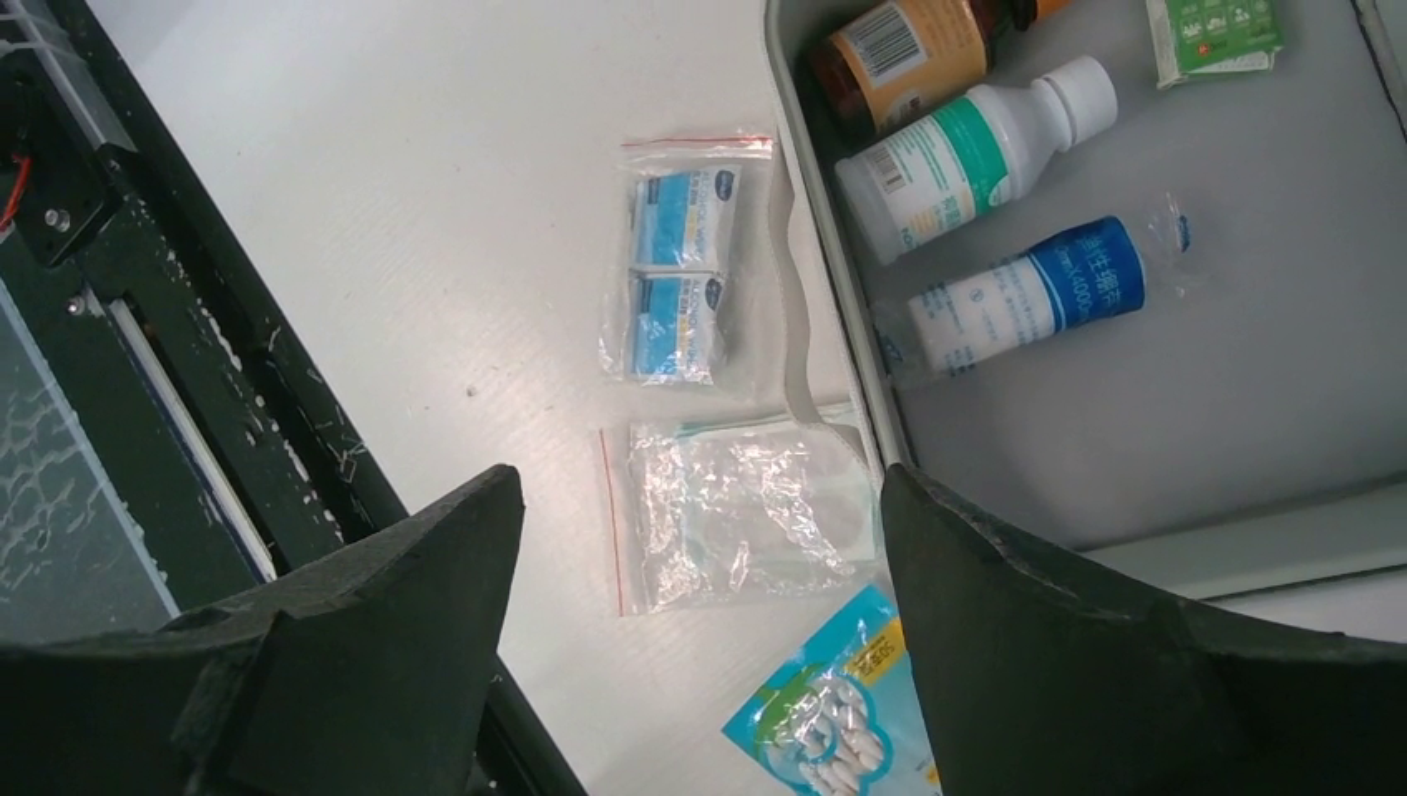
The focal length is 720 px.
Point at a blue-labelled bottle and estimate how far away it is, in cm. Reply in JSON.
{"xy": [1087, 274], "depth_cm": 25.7}
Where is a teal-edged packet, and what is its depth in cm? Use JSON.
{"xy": [828, 725], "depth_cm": 30.4}
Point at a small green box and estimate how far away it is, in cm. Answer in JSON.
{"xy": [1218, 40], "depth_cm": 25.7}
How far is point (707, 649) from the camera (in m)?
0.331
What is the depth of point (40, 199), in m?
0.444
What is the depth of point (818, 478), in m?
0.315
